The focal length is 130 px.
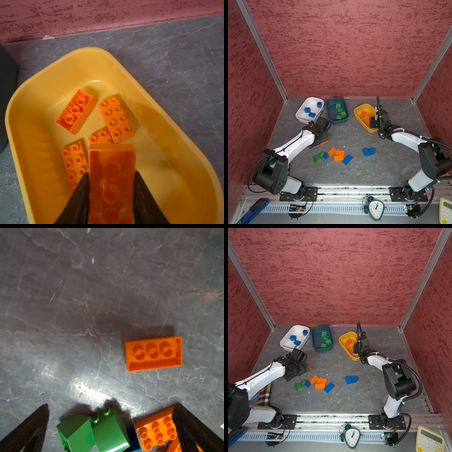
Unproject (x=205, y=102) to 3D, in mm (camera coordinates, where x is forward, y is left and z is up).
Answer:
(201, -147, 15)

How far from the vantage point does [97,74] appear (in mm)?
222

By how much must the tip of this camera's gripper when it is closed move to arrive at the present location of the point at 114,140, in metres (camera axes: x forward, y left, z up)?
(0.080, -0.007, 0.011)

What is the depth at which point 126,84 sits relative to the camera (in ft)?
0.560

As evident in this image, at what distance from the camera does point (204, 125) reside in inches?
7.43

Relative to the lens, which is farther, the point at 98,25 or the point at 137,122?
the point at 98,25

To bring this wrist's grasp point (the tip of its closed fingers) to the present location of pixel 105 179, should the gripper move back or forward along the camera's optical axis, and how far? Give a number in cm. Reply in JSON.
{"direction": "back", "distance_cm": 1.7}

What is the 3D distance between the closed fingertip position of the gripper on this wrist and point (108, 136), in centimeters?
9.2

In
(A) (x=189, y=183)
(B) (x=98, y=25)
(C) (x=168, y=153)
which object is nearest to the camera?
(A) (x=189, y=183)

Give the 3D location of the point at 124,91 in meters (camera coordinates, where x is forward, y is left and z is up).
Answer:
(0.188, -0.019, 0.029)

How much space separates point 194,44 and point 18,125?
326 mm

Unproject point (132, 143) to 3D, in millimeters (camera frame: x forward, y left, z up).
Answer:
(189, -30, -43)

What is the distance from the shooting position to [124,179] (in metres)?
0.079

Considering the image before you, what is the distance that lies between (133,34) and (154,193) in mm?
279

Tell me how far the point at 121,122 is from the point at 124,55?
14.5 centimetres

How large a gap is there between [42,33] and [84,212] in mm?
401

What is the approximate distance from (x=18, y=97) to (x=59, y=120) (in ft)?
0.206

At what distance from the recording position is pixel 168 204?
0.157 meters

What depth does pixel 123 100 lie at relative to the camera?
0.210 meters

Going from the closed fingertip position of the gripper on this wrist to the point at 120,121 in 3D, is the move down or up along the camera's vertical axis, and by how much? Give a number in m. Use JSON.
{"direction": "up", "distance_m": 0.035}

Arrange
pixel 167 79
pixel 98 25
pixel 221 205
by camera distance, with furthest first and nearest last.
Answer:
pixel 98 25 > pixel 167 79 > pixel 221 205

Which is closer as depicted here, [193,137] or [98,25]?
[193,137]

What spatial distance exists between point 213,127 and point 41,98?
0.266 meters

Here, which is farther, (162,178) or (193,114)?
(193,114)

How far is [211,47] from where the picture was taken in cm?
23.5

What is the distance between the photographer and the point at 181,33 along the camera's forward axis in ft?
0.845

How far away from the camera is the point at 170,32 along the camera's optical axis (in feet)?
0.862
